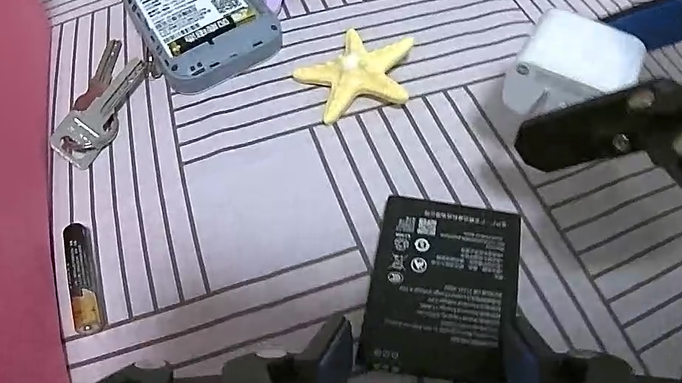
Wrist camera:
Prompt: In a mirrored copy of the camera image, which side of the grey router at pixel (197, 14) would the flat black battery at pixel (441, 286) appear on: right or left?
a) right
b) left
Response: b)

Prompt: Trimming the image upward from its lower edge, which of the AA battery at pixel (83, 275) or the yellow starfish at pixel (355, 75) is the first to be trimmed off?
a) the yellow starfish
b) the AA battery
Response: b)

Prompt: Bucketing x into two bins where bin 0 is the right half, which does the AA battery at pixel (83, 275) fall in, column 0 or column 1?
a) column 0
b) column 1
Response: b)

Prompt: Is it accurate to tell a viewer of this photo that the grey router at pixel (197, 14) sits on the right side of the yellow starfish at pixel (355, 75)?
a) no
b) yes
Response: a)

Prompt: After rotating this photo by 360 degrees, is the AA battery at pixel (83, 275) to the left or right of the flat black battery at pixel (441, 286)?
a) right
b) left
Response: b)

